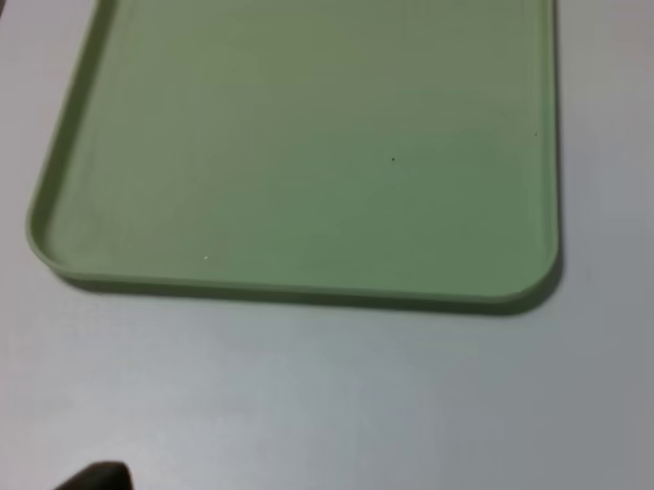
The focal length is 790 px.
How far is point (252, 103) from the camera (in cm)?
42.9
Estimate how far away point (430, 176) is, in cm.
40.6
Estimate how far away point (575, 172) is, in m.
0.409
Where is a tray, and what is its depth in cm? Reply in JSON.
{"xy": [340, 150], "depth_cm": 41.4}
